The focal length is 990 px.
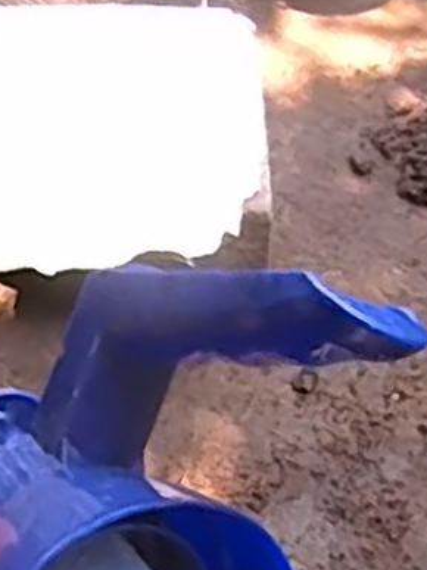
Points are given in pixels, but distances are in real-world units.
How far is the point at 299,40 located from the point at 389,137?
0.699 feet

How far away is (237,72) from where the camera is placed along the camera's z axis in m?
1.062

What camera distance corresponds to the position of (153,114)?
1.029 meters

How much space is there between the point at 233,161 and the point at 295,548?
14.45 inches

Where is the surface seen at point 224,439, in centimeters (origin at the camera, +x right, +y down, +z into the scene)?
(0.9, 13.3, 84.9)

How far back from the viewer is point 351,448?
84.8 cm

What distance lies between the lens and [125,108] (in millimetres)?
1046

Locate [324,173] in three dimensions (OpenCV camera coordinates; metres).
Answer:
(0.119, -0.121, 1.089)

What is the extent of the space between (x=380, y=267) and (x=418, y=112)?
0.809 ft

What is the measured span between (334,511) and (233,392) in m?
0.142

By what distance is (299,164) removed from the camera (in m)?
1.098

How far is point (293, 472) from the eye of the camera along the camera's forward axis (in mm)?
829

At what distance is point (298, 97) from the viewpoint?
3.877ft

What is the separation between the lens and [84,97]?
41.93 inches

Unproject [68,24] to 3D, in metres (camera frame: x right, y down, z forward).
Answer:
(-0.178, -0.320, 1.206)

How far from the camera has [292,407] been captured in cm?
87.4
